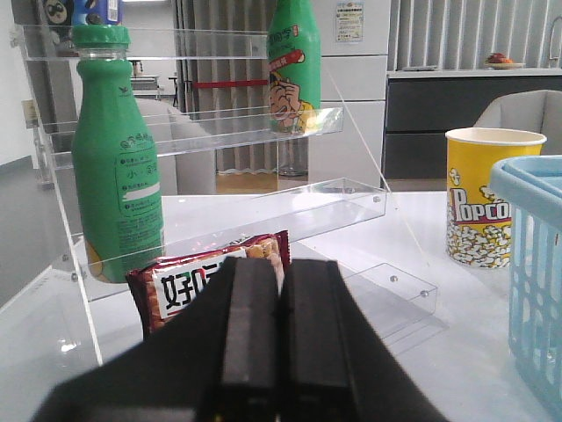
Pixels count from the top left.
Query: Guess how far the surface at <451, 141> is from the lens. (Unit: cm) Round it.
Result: 57 centimeters or so.
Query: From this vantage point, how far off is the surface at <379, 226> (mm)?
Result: The camera is 753 millimeters from the surface at <379, 226>.
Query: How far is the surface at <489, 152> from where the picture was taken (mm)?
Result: Depth: 533 millimeters.
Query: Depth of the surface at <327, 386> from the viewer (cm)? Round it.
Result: The depth is 7 centimeters.
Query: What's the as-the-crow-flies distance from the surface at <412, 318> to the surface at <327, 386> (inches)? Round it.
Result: About 18 inches, straight-line.
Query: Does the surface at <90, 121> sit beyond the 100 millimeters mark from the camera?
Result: yep
